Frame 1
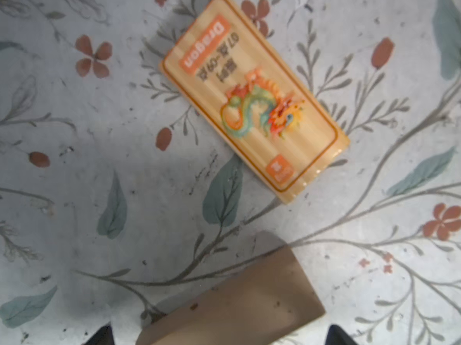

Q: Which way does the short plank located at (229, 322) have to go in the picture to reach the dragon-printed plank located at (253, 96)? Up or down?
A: up
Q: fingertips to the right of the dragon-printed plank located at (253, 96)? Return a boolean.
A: false
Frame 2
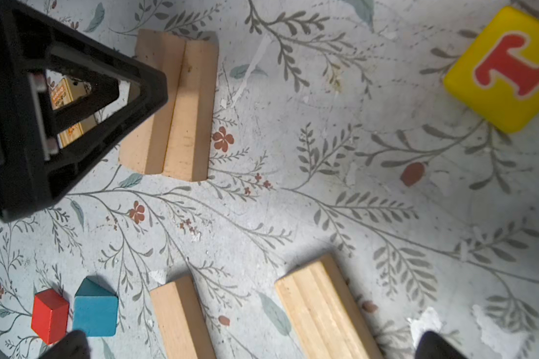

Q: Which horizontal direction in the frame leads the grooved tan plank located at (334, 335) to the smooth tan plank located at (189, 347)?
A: left
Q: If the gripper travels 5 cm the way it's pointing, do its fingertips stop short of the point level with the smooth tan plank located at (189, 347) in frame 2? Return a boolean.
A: true
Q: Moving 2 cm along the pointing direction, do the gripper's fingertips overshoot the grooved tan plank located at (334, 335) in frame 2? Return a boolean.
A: false
